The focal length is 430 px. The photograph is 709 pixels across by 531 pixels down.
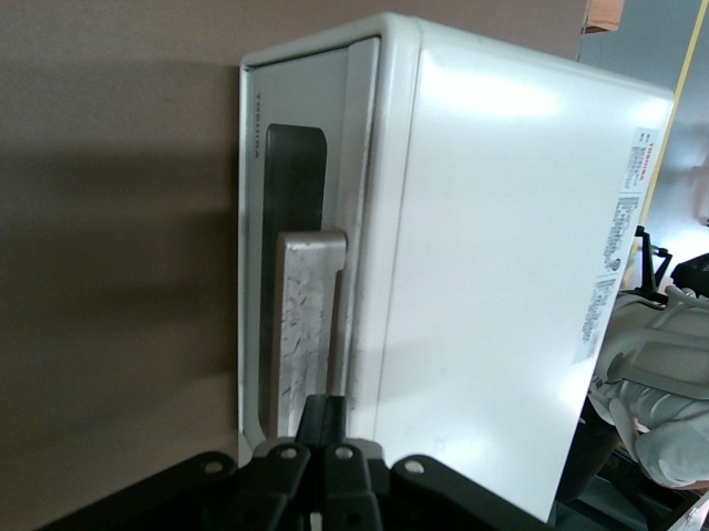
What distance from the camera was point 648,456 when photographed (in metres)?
1.264

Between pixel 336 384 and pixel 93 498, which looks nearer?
pixel 336 384

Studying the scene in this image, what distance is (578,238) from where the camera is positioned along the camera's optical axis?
233mm

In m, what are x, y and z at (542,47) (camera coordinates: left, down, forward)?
(-0.202, -0.242, 0.467)

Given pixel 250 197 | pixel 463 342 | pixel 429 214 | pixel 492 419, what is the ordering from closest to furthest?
pixel 429 214
pixel 463 342
pixel 492 419
pixel 250 197

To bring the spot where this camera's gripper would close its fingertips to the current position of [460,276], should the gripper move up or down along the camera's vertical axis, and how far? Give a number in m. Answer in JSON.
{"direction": "up", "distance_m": 0.049}

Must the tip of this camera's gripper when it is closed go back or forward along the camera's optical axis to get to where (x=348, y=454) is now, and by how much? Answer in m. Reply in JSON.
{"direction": "back", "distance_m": 0.049}

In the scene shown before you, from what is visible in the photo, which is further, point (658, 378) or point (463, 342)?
point (658, 378)

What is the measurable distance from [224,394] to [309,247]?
0.268 m

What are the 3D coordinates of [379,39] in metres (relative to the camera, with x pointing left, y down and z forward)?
(-0.007, -0.079, 0.148)

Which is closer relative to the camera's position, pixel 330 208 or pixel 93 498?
pixel 330 208

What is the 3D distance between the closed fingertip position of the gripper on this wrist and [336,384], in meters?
0.034

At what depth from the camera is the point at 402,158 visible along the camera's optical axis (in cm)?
15.8

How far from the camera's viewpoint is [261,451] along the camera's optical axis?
10.8 cm

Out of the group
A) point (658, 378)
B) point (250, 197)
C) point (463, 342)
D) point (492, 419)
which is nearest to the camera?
point (463, 342)

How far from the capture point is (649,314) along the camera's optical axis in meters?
1.382

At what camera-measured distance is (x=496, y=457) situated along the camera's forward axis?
0.260 meters

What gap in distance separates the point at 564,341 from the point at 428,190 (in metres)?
0.154

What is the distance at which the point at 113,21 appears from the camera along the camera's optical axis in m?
0.264

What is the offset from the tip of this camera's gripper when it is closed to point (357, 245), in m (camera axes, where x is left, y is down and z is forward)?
(-0.009, -0.062, 0.016)

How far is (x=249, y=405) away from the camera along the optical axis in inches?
13.62

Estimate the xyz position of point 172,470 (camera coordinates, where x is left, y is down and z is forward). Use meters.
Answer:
(0.044, 0.048, 0.100)

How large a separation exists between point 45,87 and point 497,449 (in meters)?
0.352

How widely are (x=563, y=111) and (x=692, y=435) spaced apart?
139.0 cm

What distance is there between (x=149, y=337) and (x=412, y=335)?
0.789 ft

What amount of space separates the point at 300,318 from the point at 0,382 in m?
0.254

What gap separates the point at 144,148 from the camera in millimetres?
294
